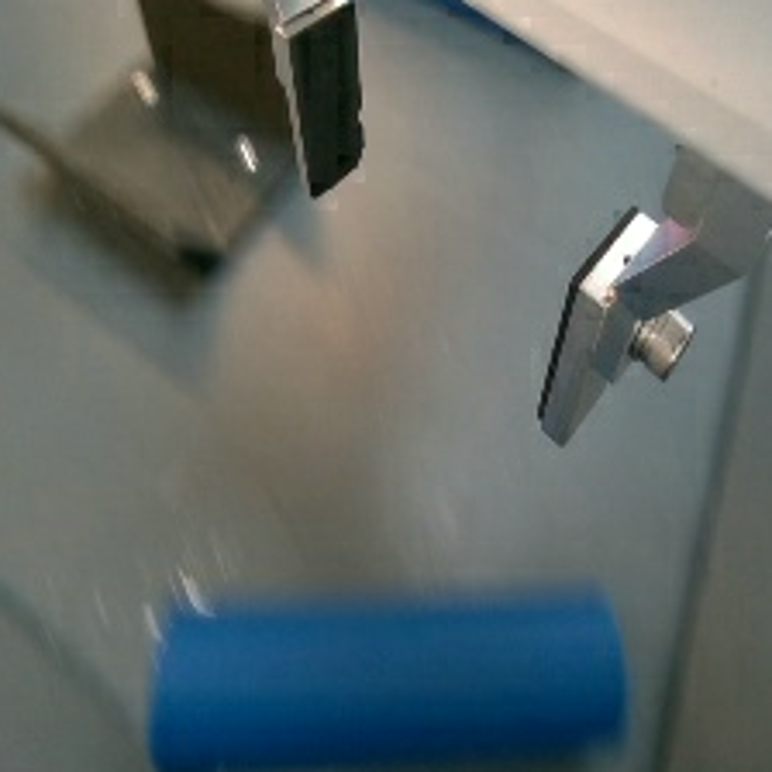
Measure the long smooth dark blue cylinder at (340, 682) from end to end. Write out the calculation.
Actual span ≈ 14.7 cm
Edge pixels: (156, 694), (621, 666)
Span in the image = √((621 - 156)² + (694 - 666)²) = 466 px
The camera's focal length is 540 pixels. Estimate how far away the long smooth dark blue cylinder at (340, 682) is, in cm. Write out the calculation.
Depth = focal length · actual span / span in the image = 540 · 14.7 / 466 = 17.0 cm
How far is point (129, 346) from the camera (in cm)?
25.6
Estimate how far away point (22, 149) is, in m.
0.303
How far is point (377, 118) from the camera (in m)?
0.342
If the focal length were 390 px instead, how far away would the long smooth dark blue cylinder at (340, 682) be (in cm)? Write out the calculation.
Depth = focal length · actual span / span in the image = 390 · 14.7 / 466 = 12.3 cm
